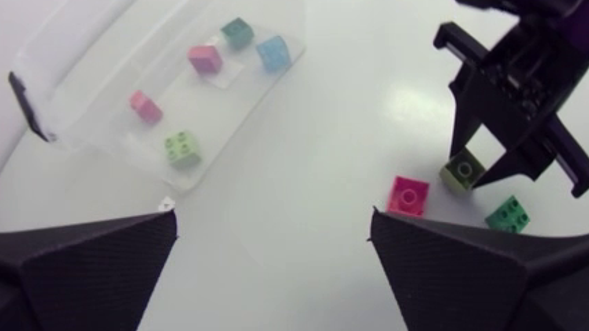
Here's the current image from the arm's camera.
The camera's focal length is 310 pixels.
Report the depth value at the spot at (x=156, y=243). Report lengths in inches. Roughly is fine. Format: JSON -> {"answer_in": 4}
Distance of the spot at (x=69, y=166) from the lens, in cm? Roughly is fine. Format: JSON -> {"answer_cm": 36}
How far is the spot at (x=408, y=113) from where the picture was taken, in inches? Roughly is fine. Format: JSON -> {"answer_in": 12}
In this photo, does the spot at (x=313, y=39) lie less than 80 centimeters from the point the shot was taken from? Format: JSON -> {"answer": true}
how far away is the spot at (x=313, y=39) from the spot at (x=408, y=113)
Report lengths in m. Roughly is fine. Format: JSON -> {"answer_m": 0.15}
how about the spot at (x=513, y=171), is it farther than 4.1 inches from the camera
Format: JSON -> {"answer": true}
